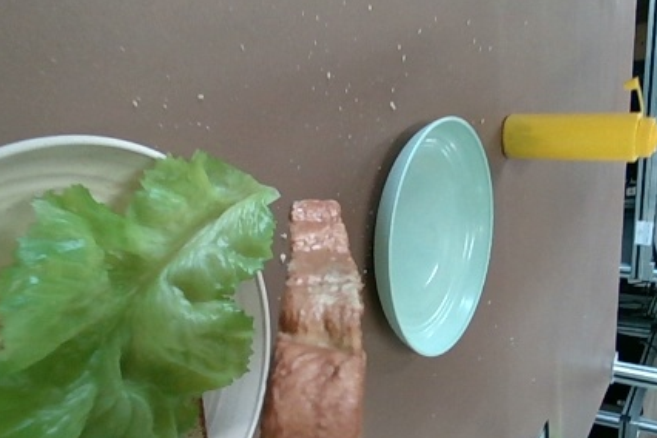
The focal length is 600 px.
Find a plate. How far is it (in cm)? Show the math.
Location: (435, 205)
Edge pixels: (434, 122), (434, 355)
Size in the image = 355 - 122 = 233 px
Physical size ≈ 19.9 cm
Distance from the camera = focal length * physical size / size in the image = 600 * 19.9 / 233 = 51.2 cm
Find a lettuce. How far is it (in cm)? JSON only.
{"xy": [124, 321], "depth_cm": 23.5}
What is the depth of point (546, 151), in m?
0.665
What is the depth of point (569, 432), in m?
1.208
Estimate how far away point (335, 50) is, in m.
0.394
